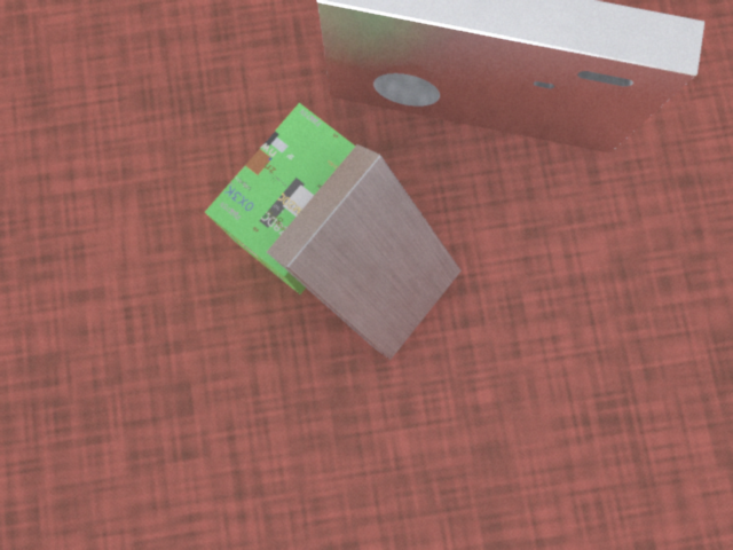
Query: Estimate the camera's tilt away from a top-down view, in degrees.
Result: 9 degrees
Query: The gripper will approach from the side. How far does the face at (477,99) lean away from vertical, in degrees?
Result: 0 degrees
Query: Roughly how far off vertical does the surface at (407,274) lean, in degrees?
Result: 35 degrees
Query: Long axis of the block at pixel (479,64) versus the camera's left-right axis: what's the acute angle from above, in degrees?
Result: 12 degrees
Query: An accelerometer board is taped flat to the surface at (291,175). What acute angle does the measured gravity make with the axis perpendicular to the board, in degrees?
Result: 0 degrees
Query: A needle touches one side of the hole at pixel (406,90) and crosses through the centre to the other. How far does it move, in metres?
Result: 0.04m
